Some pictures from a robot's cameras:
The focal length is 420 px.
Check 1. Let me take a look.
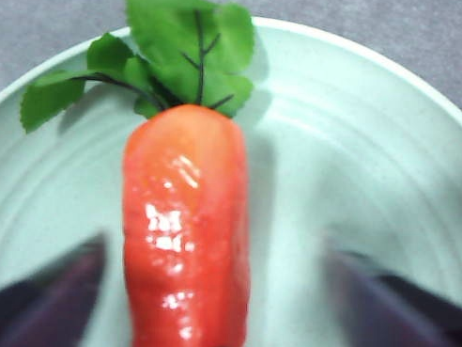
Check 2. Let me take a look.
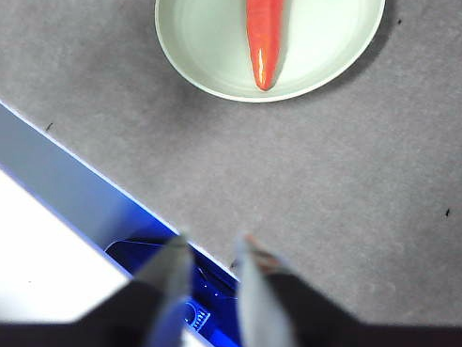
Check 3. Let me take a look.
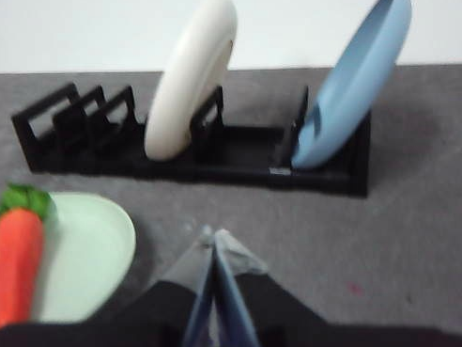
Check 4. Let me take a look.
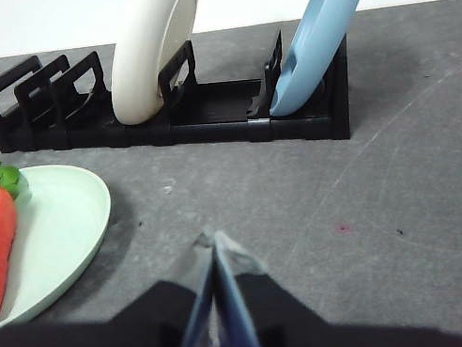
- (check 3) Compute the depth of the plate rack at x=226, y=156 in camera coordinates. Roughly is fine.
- Roughly 504 mm.
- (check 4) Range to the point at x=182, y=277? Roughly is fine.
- Estimated at 98 mm.
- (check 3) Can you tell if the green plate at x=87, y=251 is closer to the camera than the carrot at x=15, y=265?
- no
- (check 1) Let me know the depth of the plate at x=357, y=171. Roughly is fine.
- About 152 mm.
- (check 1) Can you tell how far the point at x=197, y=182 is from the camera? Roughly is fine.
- Somewhere near 114 mm.
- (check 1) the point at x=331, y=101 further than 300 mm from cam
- no
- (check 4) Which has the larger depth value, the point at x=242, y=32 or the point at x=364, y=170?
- That's the point at x=242, y=32.
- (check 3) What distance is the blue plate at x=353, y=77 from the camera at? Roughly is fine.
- Looks like 334 mm.
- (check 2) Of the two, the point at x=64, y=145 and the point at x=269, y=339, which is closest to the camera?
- Should be the point at x=269, y=339.
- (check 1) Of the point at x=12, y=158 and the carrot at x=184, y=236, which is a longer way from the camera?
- The point at x=12, y=158 is further away.
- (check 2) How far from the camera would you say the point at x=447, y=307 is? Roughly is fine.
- That's 301 mm.
